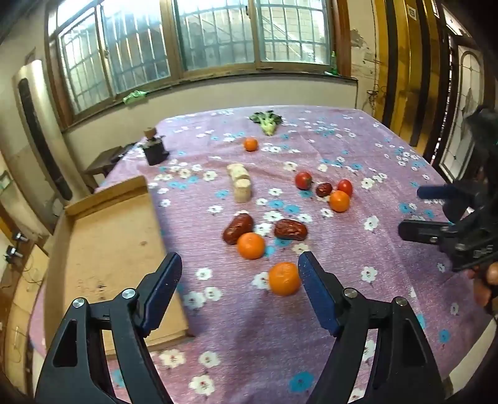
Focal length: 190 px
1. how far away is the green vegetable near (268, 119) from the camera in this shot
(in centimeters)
~52.9 cm
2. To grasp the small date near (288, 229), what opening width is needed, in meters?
~0.025 m
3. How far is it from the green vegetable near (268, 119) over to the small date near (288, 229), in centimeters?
~41.2 cm
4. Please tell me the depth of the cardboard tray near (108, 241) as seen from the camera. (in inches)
~10.1 in
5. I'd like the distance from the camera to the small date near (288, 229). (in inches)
~9.1 in
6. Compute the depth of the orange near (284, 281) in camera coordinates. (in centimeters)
~17.7 cm
